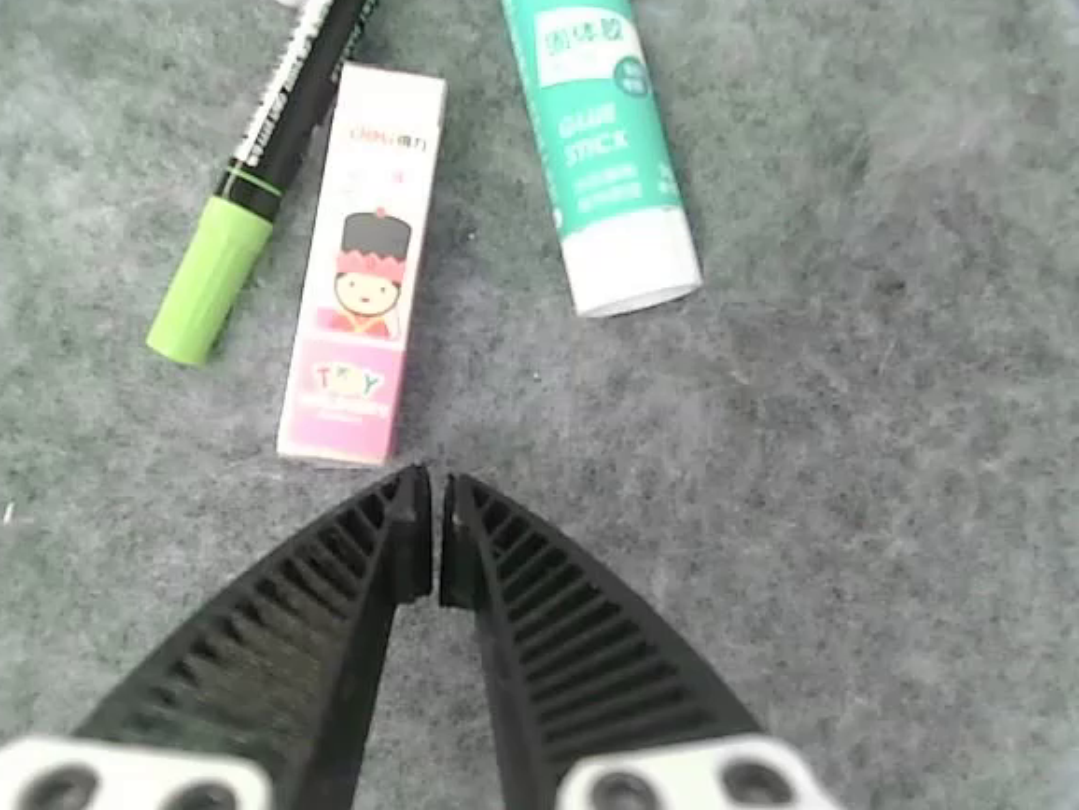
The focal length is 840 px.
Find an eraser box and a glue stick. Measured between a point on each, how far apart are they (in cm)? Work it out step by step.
Eraser box: pixel (364, 271), depth ≈ 12.1 cm
Glue stick: pixel (592, 101), depth ≈ 12.5 cm
Gap across the image ≈ 4.2 cm
Depth gap = 12.5 - 12.1 = 0.4 cm
Straight-line distance = √(gap across the image² + depth gap²) = √(4.2² + 0.4²) = 4.2 cm
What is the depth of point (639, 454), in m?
0.137
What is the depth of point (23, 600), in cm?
12.8
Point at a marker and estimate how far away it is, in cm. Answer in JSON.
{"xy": [279, 139], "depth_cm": 12.8}
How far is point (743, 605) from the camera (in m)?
0.136
